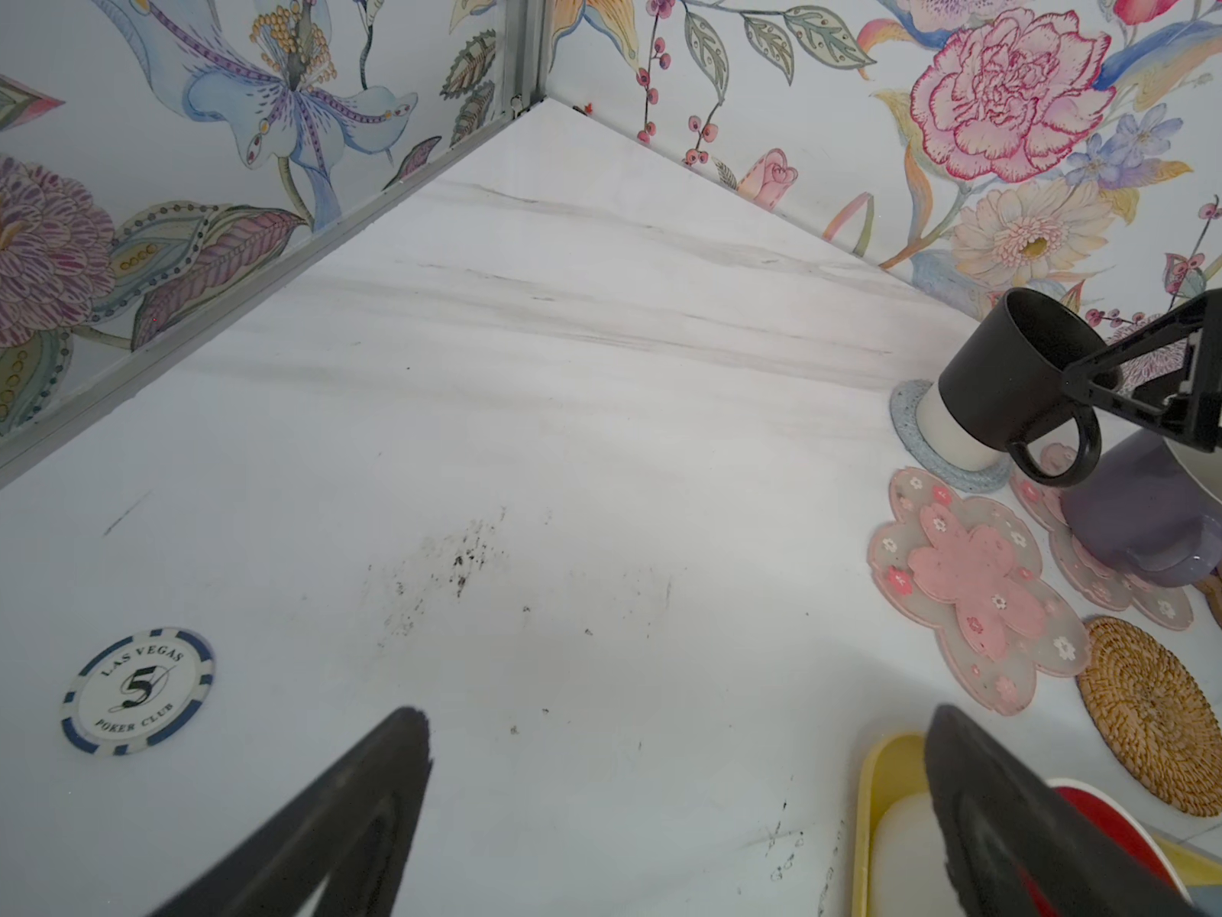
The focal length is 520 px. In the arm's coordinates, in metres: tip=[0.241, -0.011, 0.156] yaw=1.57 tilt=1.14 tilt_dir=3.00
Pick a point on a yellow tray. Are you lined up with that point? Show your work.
Yellow tray: at (891, 778)
Going straight down, the gripper lands at: (564, 813)
Gap right in the image ≈ 0.153 m
Gap up in the image ≈ 0.015 m
Image right, in the arm's axes = (cos(yaw), sin(yaw)) = (cos(1.57), sin(1.57)) = (0.001, 1.000)
Image up, in the arm's axes = (-sin(yaw), cos(yaw)) = (-1.000, 0.001)
Move = gap right × image right + gap up × image up = 0.153 × (0.001, 1.000) + 0.015 × (-1.000, 0.001) = (-0.015, 0.153) m
Target = tip + move = (0.241, -0.011) + (-0.015, 0.153) = (0.226, 0.142) m
Length of the move = √((-0.015)² + 0.153²) = 0.154 m
Lined up (within 0.02 m)? 0.154 ≥ 0.02, so no
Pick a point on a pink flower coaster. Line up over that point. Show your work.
Pink flower coaster: at (952, 558)
Going straight down, the gripper lands at: (564, 813)
Gap right in the image ≈ 0.243 m
Gap up in the image ≈ 0.137 m
Image right, in the arm's axes = (cos(yaw), sin(yaw)) = (cos(1.57), sin(1.57)) = (0.001, 1.000)
Image up, in the arm's axes = (-sin(yaw), cos(yaw)) = (-1.000, 0.001)
Move = gap right × image right + gap up × image up = 0.243 × (0.001, 1.000) + 0.137 × (-1.000, 0.001) = (-0.137, 0.243) m
Target = tip + move = (0.241, -0.011) + (-0.137, 0.243) = (0.104, 0.232) m
Length of the move = √((-0.137)² + 0.243²) = 0.279 m
Lined up to begin with (within 0.02 m)? 0.279 ≥ 0.02, so no
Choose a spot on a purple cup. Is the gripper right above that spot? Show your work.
Purple cup: at (1166, 501)
Going straight down, the gripper lands at: (564, 813)
Gap right in the image ≈ 0.369 m
Gap up in the image ≈ 0.162 m
Image right, in the arm's axes = (cos(yaw), sin(yaw)) = (cos(1.57), sin(1.57)) = (0.001, 1.000)
Image up, in the arm's axes = (-sin(yaw), cos(yaw)) = (-1.000, 0.001)
Move = gap right × image right + gap up × image up = 0.369 × (0.001, 1.000) + 0.162 × (-1.000, 0.001) = (-0.162, 0.369) m
Target = tip + move = (0.241, -0.011) + (-0.162, 0.369) = (0.079, 0.358) m
Length of the move = √((-0.162)² + 0.369²) = 0.403 m
Lined up (within 0.02 m)? 0.403 ≥ 0.02, so no
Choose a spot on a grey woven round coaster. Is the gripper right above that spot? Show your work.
Grey woven round coaster: at (977, 482)
Going straight down, the gripper lands at: (564, 813)
Gap right in the image ≈ 0.289 m
Gap up in the image ≈ 0.201 m
Image right, in the arm's axes = (cos(yaw), sin(yaw)) = (cos(1.57), sin(1.57)) = (0.001, 1.000)
Image up, in the arm's axes = (-sin(yaw), cos(yaw)) = (-1.000, 0.001)
Move = gap right × image right + gap up × image up = 0.289 × (0.001, 1.000) + 0.201 × (-1.000, 0.001) = (-0.201, 0.289) m
Target = tip + move = (0.241, -0.011) + (-0.201, 0.289) = (0.040, 0.278) m
Length of the move = √((-0.201)² + 0.289²) = 0.352 m
Lined up (within 0.02 m)? 0.352 ≥ 0.02, so no
